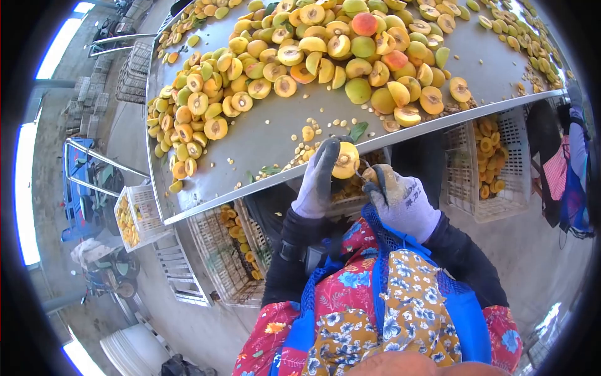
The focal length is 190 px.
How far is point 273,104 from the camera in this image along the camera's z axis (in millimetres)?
477

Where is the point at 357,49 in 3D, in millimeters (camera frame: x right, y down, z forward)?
(111, -310, 344)

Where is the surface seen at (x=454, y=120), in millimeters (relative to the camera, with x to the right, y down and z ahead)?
(326, -148, 318)

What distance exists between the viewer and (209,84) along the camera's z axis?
0.42m

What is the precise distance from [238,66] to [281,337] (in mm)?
590

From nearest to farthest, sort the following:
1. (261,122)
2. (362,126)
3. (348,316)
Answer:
(348,316) < (362,126) < (261,122)

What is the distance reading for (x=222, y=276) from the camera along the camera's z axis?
0.85m

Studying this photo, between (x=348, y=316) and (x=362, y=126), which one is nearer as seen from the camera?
(x=348, y=316)

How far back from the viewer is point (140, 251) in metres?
1.69

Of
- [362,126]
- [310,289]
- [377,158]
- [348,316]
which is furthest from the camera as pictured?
[377,158]

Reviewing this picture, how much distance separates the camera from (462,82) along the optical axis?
312 millimetres

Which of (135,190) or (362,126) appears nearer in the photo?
(362,126)

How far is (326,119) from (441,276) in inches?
15.86

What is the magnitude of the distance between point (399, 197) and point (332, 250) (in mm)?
234

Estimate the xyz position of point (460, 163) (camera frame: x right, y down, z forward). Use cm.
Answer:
(59.1, -8.9, 57.5)

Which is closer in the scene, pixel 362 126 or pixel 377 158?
pixel 362 126

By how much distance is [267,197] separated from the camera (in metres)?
0.53

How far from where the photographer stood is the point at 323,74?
1.278 feet

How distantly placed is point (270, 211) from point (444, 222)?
0.43 meters

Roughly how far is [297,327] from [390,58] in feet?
1.77

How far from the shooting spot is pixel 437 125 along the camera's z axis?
331mm

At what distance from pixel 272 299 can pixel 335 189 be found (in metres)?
0.62

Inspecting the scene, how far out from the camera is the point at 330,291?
10.19 inches
